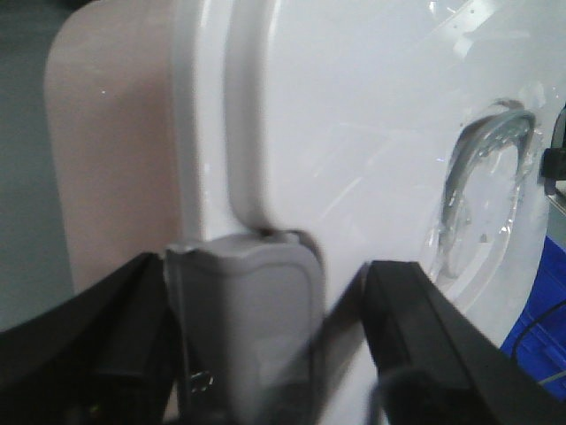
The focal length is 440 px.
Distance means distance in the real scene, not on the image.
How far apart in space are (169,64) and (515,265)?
0.29m

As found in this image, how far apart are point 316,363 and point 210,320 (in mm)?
34

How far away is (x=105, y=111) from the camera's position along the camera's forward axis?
0.10 m

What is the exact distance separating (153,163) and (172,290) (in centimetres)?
2.7

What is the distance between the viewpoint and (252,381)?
95 mm

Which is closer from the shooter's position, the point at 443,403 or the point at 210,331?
the point at 443,403

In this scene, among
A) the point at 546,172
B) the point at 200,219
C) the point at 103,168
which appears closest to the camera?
the point at 200,219

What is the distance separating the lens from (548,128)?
0.24 m

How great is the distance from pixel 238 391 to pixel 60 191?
7.7 cm

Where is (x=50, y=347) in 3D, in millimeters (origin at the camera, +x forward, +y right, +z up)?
(68, -34, -24)

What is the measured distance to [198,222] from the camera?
0.09m

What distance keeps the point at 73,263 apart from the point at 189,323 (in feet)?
0.21

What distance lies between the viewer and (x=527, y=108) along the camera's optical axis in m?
0.20

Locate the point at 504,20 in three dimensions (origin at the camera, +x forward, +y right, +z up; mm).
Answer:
(155, 81, 60)

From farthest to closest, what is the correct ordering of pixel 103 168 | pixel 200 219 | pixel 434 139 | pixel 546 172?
pixel 546 172, pixel 434 139, pixel 103 168, pixel 200 219

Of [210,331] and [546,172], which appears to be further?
[546,172]

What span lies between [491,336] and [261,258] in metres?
0.29

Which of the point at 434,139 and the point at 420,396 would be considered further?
the point at 434,139

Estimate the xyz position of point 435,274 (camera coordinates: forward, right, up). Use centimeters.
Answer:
(18.3, 6.7, -3.4)

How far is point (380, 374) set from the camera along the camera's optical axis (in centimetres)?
8.9

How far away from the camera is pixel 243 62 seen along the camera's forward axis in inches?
3.23

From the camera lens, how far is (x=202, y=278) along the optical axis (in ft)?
0.28

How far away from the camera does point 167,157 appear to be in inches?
3.56
